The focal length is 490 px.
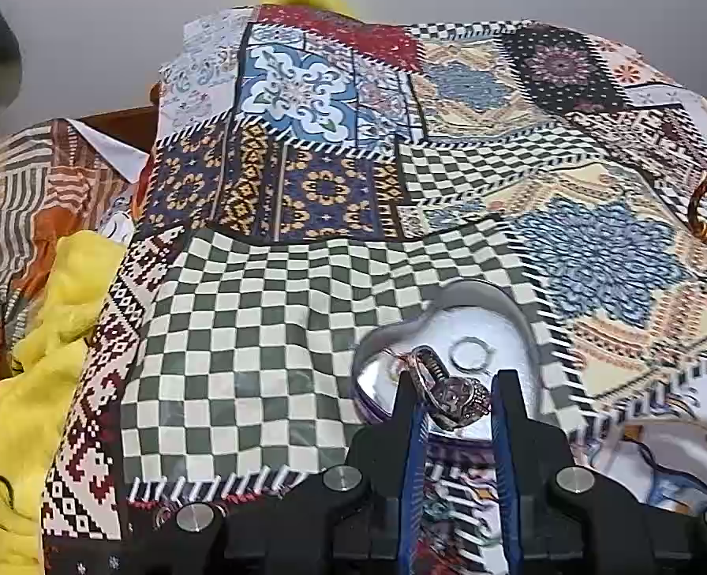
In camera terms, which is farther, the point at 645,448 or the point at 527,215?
the point at 527,215

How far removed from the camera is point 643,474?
19.4 cm

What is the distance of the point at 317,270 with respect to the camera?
330mm

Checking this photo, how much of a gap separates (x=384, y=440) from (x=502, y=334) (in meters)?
0.179

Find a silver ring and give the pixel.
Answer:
[456,396]

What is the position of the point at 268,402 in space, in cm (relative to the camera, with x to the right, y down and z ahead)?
(-4.8, 6.2, 25.7)

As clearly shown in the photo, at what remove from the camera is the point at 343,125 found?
0.471 meters

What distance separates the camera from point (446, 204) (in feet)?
1.377

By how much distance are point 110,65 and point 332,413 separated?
1.394 meters

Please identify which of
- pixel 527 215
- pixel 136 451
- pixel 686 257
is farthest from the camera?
pixel 527 215

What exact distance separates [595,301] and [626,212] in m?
0.107

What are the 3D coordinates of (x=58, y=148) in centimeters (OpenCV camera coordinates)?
(-54.3, -23.0, 72.8)

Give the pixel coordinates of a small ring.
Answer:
[469, 355]

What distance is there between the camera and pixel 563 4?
46.54 inches

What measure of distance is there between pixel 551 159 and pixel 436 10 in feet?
3.369

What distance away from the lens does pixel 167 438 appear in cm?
24.1

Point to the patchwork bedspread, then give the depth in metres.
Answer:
(578,245), 0.329 metres

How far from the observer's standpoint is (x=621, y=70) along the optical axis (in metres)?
0.600

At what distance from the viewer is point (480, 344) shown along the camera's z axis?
0.257 m

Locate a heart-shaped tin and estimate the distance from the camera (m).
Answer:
(507, 310), 0.259 m

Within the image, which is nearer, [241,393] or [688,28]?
[241,393]
